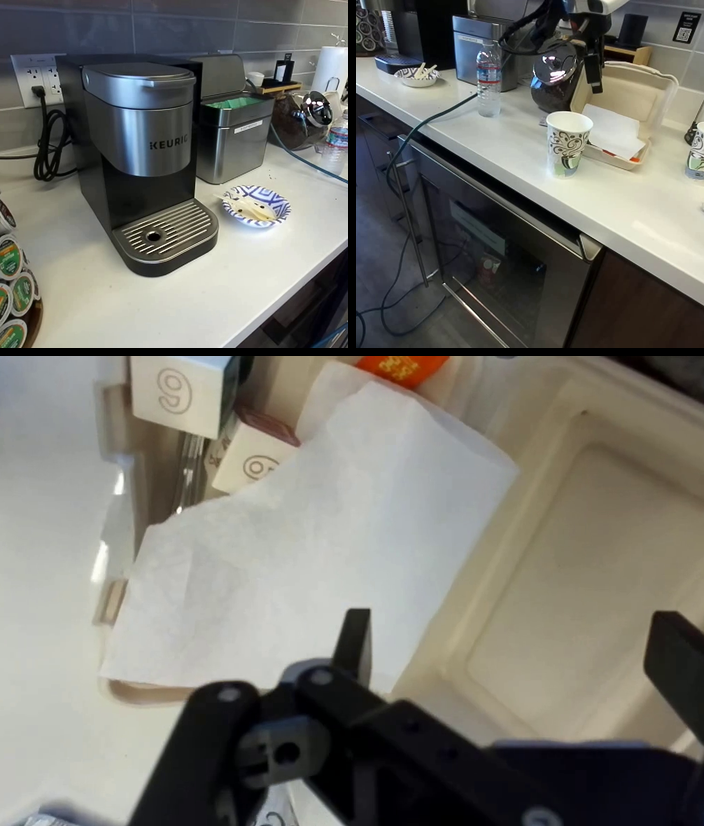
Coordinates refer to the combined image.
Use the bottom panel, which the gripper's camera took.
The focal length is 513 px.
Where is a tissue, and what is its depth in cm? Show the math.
Position in the image: (309, 531)
Edges: (202, 503), (425, 631)
Span in the image = √((425 - 202)² + (631 - 503)²) = 257 px
Physical span ≈ 12.5 cm
Depth = focal length × physical span / span in the image = 513 × 12.5 / 257 = 25.0 cm
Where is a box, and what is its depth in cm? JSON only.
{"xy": [611, 582], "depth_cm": 26.2}
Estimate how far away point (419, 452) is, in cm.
23.1
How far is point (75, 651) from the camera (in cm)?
27.4
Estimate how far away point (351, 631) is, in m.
0.139
